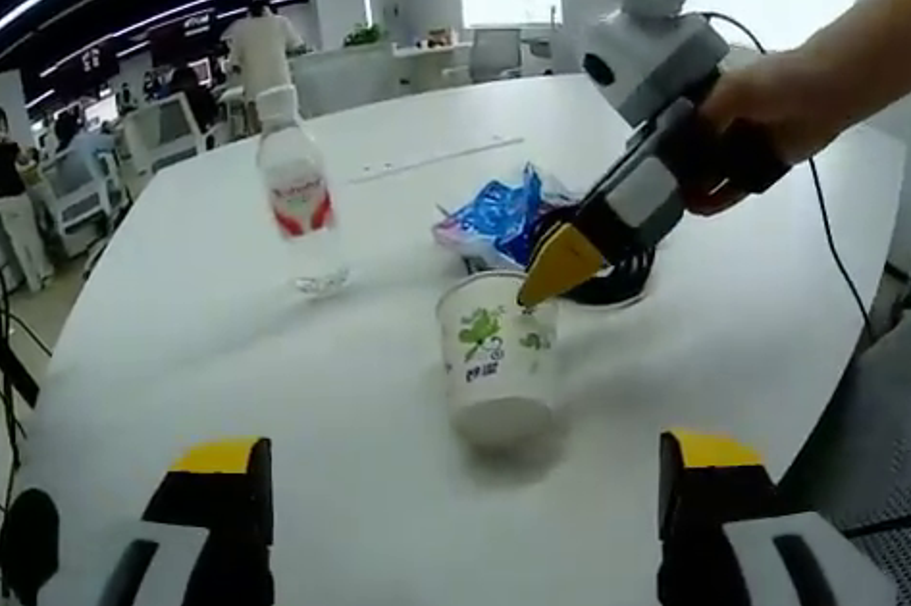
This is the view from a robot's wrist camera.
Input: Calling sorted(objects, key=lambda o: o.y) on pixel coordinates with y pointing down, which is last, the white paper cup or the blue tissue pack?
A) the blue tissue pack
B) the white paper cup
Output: B
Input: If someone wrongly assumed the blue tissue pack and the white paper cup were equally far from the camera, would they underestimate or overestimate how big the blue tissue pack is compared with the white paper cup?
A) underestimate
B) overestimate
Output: A
